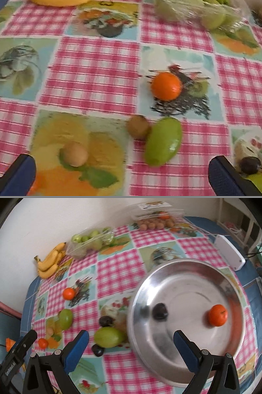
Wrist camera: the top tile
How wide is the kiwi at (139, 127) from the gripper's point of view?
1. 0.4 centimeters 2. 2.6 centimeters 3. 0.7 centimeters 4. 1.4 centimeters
2.

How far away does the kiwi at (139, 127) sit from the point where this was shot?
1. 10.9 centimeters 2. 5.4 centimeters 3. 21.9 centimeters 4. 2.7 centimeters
3.

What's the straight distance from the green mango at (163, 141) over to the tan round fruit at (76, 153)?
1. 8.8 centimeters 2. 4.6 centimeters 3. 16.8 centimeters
1.

